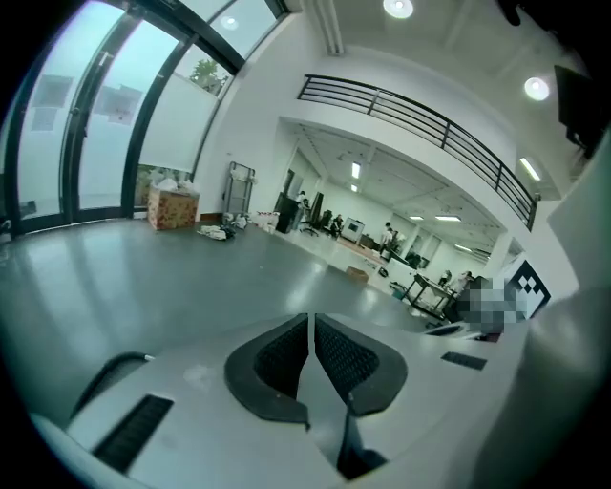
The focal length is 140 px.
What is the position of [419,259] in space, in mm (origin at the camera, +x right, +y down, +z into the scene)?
(5633, 820, 6497)

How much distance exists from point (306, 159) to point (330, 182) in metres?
2.222

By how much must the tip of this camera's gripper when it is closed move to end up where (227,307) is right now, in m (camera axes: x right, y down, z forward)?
(-0.637, 0.426, 0.842)

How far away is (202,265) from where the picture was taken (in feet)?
4.000

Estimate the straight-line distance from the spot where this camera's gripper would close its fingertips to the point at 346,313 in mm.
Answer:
1587

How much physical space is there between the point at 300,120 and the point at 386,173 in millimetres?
2619

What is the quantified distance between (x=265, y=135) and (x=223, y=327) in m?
3.124

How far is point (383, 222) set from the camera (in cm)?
644.3

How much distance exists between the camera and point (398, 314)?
1862mm

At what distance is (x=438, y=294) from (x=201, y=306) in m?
3.545

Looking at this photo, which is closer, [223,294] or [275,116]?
[223,294]

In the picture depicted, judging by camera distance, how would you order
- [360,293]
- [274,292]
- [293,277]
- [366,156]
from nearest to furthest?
[274,292] < [293,277] < [360,293] < [366,156]

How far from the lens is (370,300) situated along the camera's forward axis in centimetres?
199.1

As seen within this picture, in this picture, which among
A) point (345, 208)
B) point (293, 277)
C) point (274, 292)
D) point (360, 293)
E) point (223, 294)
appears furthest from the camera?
point (345, 208)

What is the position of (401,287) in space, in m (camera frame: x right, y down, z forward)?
(2.617, 1.264, 3.722)

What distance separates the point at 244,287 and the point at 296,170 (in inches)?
177.54

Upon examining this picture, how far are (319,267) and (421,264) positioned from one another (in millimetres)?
7091

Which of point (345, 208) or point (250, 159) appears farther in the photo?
point (345, 208)

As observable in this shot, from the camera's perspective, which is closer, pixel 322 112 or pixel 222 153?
pixel 222 153

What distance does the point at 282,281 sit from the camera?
62.63 inches

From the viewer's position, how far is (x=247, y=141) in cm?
210.5

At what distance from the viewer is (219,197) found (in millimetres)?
2158

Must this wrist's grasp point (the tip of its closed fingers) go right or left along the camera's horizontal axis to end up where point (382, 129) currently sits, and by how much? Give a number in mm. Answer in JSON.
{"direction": "right", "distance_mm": 1198}

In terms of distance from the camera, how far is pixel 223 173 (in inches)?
79.79

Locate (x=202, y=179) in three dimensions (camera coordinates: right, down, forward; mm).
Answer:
(-1603, -957, 1746)

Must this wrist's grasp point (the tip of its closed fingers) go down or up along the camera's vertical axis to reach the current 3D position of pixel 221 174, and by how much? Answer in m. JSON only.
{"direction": "up", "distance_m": 1.181}

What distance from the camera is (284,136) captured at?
113.57 inches
